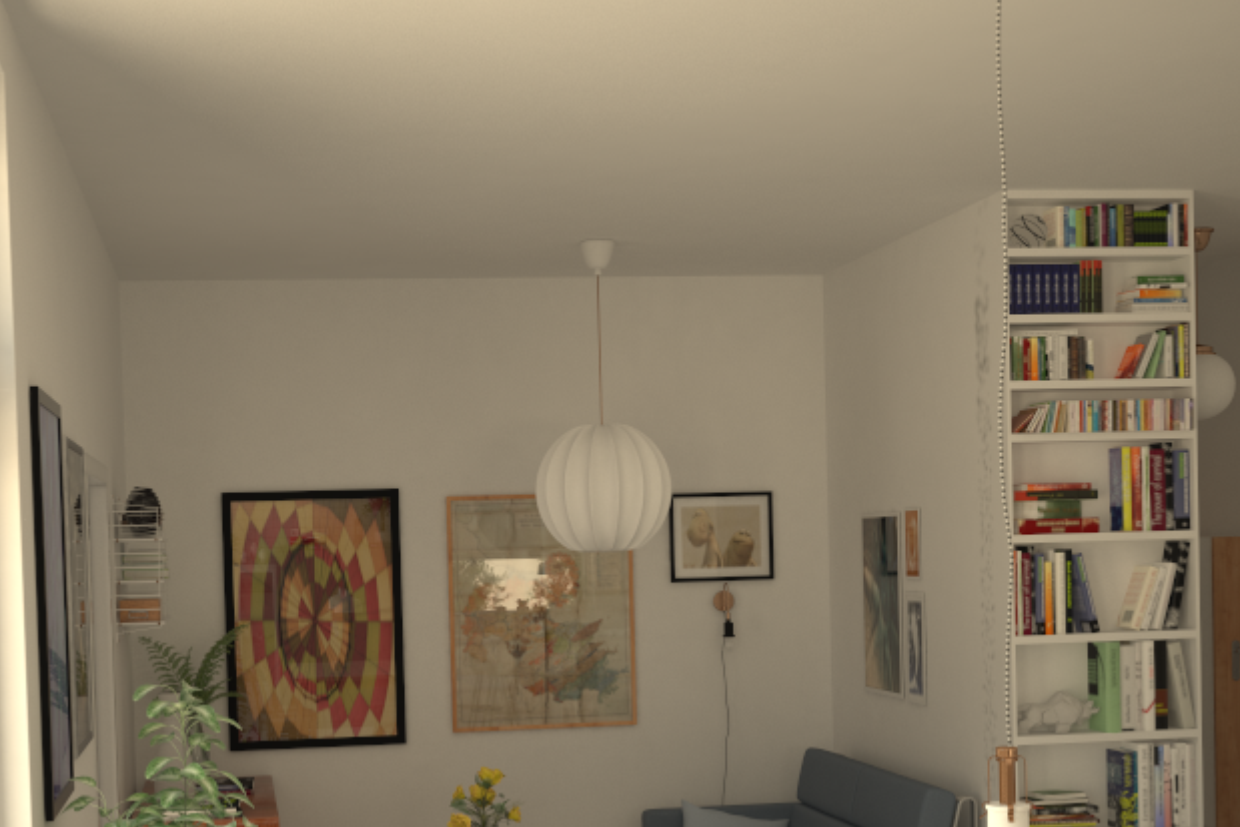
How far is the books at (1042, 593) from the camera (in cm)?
637.8
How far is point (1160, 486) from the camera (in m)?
6.415
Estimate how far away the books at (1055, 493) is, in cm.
639.6
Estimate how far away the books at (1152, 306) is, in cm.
641.7
